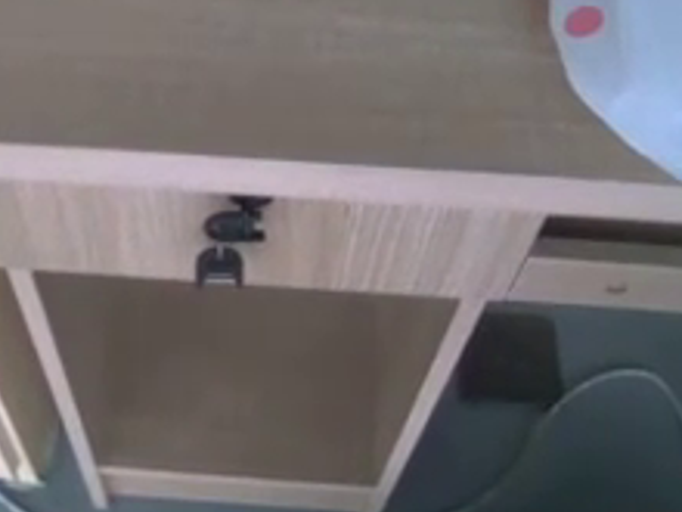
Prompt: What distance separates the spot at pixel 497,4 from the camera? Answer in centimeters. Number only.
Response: 49.8

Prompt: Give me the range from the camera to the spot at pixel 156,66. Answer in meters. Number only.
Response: 0.456

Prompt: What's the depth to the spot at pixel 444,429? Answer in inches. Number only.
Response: 44.1

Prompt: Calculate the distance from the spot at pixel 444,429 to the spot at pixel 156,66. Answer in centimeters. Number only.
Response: 73.8

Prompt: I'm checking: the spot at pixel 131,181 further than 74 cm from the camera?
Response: no

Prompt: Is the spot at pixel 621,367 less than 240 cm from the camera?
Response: yes

